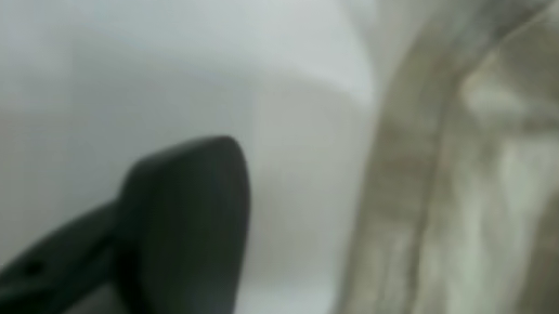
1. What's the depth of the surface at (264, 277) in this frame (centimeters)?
13 cm
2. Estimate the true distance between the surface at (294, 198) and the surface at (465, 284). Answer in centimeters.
4 cm
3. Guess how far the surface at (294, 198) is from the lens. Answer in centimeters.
13 cm
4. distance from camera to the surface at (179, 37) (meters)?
0.14 m
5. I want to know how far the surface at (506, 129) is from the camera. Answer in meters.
0.14 m
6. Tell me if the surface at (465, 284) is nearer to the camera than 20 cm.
Yes
